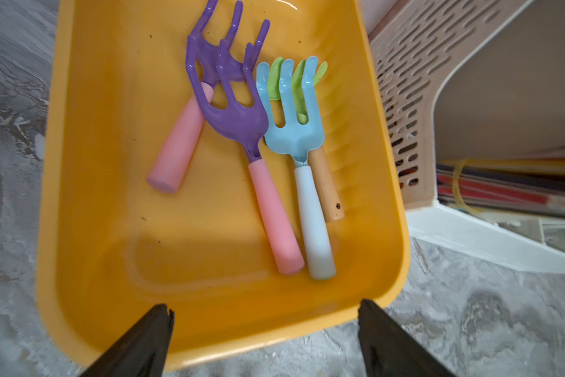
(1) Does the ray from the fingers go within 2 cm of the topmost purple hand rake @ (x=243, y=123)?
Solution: No.
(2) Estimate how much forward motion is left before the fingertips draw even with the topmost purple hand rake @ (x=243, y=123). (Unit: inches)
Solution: Around 5.9 in to go.
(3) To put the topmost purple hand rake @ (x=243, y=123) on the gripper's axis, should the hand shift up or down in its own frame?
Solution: It's up in the gripper's frame.
